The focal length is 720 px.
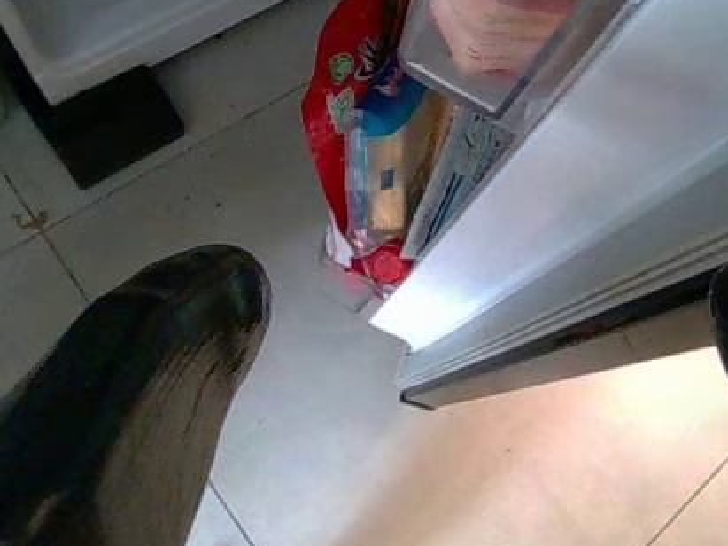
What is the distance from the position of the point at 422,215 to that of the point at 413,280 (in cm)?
5.0

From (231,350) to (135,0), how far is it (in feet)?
2.145

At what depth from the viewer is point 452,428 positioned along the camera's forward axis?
70.9 centimetres

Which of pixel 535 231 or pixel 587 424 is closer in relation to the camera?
pixel 535 231

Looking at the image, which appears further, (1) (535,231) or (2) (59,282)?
(2) (59,282)

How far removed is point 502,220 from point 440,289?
144mm

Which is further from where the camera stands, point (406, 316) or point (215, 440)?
point (406, 316)

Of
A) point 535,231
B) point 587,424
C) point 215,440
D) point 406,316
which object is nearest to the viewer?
point 215,440

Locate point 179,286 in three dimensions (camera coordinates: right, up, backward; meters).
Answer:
(-0.021, -0.001, -0.084)

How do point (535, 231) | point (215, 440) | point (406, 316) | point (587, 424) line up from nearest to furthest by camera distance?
point (215, 440)
point (535, 231)
point (406, 316)
point (587, 424)

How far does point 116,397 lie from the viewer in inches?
2.63

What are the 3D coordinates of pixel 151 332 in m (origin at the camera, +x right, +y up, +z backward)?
(-0.021, -0.006, -0.075)

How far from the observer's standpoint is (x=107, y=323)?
2.95 inches

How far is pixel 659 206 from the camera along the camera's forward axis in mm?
234

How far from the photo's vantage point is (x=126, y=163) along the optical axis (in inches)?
27.92

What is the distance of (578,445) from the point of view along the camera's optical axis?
2.372 ft

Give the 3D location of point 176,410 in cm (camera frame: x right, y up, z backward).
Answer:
(-1.9, -1.4, -7.7)

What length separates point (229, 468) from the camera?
26.52 inches

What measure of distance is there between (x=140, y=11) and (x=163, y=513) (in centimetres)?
67.8

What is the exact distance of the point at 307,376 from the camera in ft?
2.299

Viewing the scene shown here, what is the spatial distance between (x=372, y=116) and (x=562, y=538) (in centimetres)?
49.6

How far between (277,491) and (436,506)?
0.149m

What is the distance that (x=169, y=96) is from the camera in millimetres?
728
